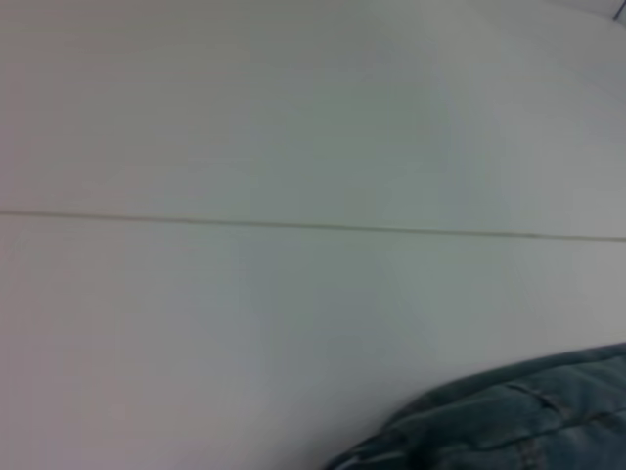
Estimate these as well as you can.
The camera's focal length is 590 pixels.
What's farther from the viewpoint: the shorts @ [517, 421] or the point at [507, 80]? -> point at [507, 80]
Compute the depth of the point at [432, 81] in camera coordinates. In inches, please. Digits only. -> 23.5
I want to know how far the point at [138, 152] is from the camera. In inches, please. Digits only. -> 14.6
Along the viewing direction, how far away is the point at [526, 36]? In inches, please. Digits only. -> 31.5
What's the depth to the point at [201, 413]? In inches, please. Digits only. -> 10.1
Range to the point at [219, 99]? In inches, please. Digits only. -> 17.6
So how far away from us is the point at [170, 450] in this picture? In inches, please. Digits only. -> 9.5
